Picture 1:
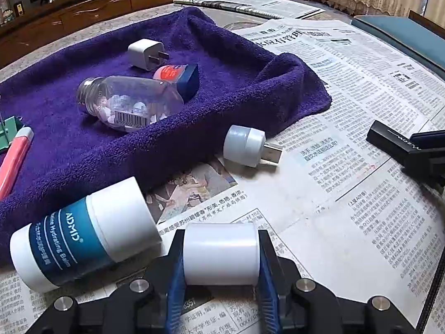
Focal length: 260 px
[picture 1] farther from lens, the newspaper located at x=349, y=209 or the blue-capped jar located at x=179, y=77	The blue-capped jar
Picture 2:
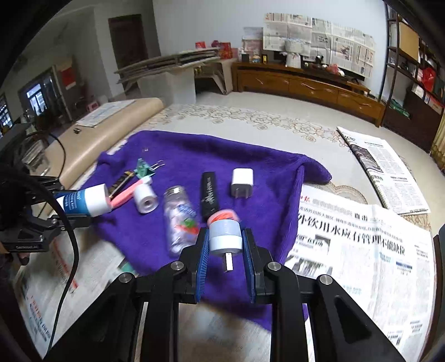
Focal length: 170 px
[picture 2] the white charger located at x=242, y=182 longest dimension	1.5 inches
